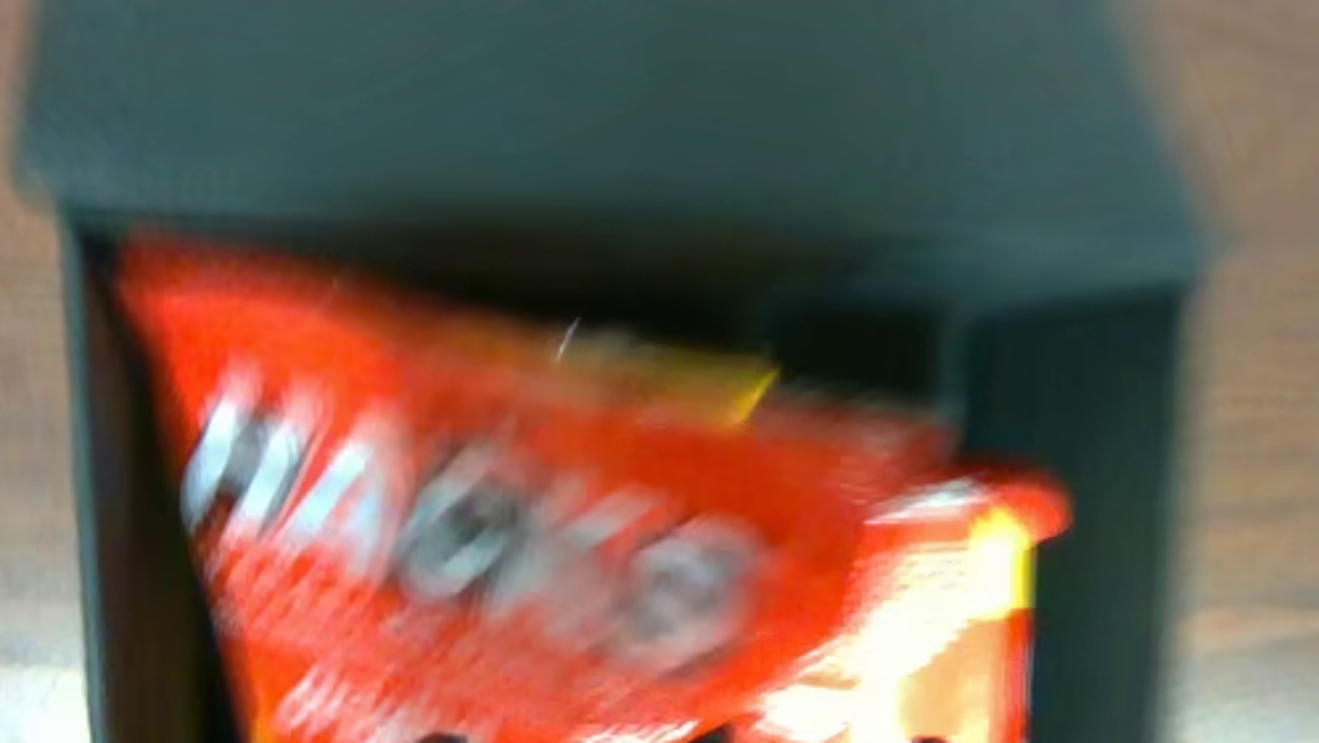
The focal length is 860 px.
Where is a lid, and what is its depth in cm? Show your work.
Pixel: (910, 133)
Edge pixels: (19, 152), (1167, 152)
Size in the image = 1167 - 19 = 1148 px
True size: about 19.1 cm
Distance = focal length * true size / size in the image = 860 * 19.1 / 1148 = 14.3 cm
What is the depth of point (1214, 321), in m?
0.271
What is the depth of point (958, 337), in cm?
24.1
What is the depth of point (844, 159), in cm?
14.4
